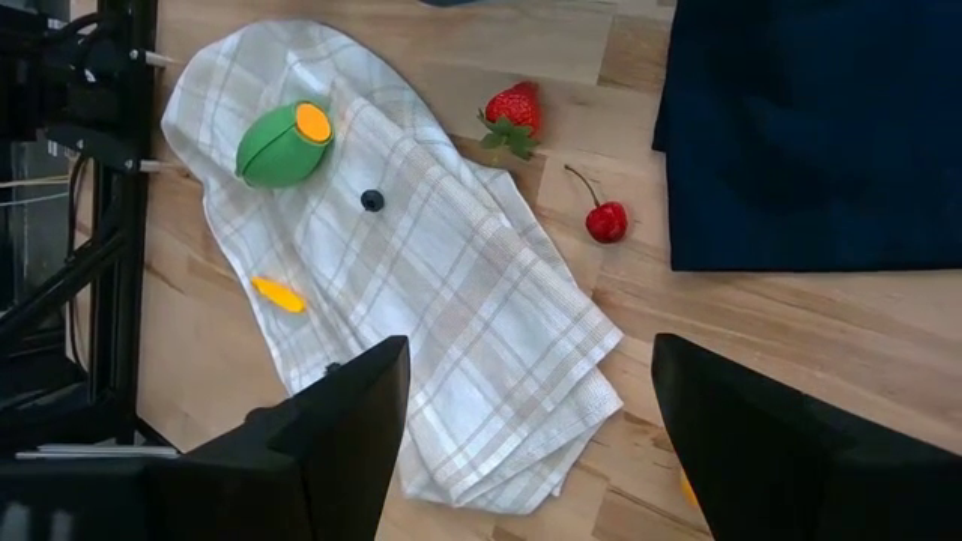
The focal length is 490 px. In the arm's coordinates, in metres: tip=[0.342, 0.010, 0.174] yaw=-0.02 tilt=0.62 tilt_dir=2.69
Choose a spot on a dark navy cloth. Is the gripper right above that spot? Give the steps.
Dark navy cloth: at (809, 126)
Going straight down, the gripper lands at: (695, 274)
Gap right in the picture ≈ 0.047 m
Gap up in the picture ≈ 0.072 m
Picture right, in the arm's axes = (cos(yaw), sin(yaw)) = (cos(-0.02), sin(-0.02)) = (1.000, -0.020)
Picture up, in the arm's axes = (-sin(yaw), cos(yaw)) = (0.020, 1.000)
Move = gap right · picture right + gap up · picture up = 0.047 · (1.000, -0.020) + 0.072 · (0.020, 1.000) = (0.048, 0.071) m
Target = tip + move = (0.342, 0.010) + (0.048, 0.071) = (0.390, 0.081) m
Length of the move = √(0.048² + 0.071²) = 0.086 m
Lined up (within 0.02 m)? 0.086 ≥ 0.02, so no
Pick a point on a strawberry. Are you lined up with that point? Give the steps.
Strawberry: at (508, 117)
Going straight down, the gripper lands at: (695, 274)
Gap right in the picture ≈ -0.096 m
Gap up in the picture ≈ 0.085 m
Picture right, in the arm's axes = (cos(yaw), sin(yaw)) = (cos(-0.02), sin(-0.02)) = (1.000, -0.020)
Picture up, in the arm's axes = (-sin(yaw), cos(yaw)) = (0.020, 1.000)
Move = gap right · picture right + gap up · picture up = -0.096 · (1.000, -0.020) + 0.085 · (0.020, 1.000) = (-0.094, 0.087) m
Target = tip + move = (0.342, 0.010) + (-0.094, 0.087) = (0.248, 0.097) m
Length of the move = √((-0.094)² + 0.087²) = 0.128 m
Lined up (within 0.02 m)? 0.128 ≥ 0.02, so no
